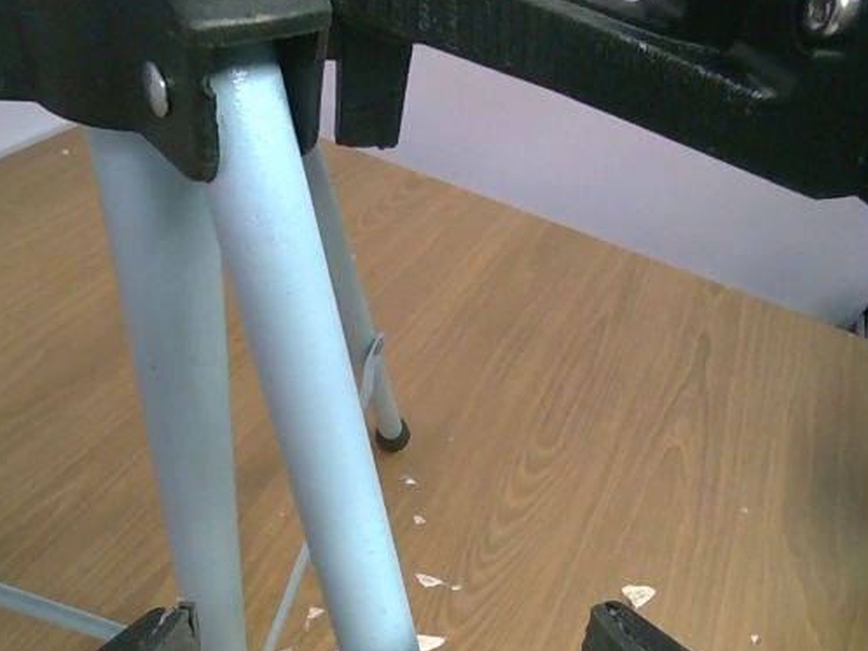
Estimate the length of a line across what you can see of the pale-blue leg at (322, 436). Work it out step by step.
Actual size ≈ 1.1 cm
Endpoints: (283, 446), (363, 427)
Apparent size = √((363 − 283)² + (446 − 427)²) = 82 px
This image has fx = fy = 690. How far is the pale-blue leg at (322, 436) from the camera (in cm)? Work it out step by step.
Distance from the camera = focal length × actual size / apparent size = 690 × 1.1 / 82 = 9.3 cm
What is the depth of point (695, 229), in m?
0.593
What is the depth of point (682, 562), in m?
0.371
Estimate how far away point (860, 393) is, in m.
0.494
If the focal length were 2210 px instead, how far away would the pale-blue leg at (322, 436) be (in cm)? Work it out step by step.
Distance from the camera = focal length × actual size / apparent size = 2210 × 1.1 / 82 = 29.6 cm
